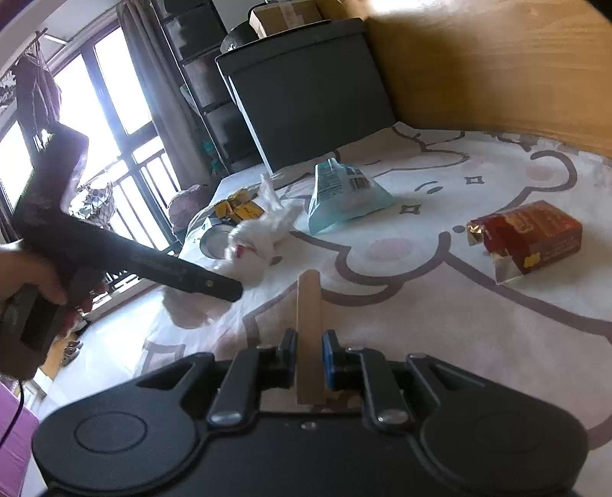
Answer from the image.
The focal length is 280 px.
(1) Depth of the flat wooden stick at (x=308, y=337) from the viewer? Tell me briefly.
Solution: 125 millimeters, roughly.
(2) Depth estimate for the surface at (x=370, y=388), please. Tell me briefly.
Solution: Roughly 67 millimeters.
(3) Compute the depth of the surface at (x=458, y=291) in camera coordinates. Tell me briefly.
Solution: Roughly 177 millimeters.
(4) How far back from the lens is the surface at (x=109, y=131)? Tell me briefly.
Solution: Somewhere near 1557 millimeters.
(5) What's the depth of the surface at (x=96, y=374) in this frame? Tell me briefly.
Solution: About 1281 millimeters from the camera.
